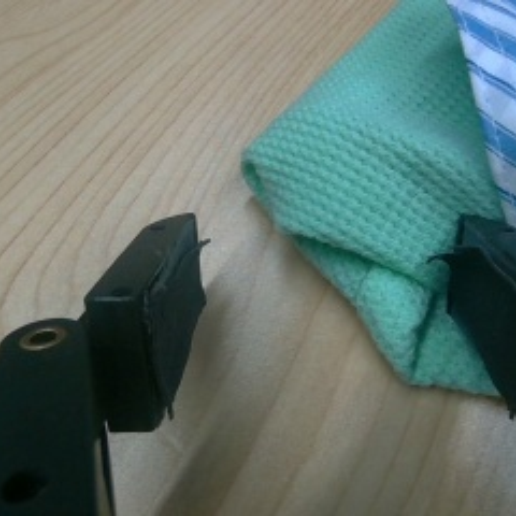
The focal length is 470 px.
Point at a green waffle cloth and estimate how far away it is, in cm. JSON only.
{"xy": [366, 216], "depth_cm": 9.0}
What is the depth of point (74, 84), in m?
0.14
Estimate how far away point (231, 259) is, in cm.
11.3
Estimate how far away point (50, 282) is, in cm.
11.0
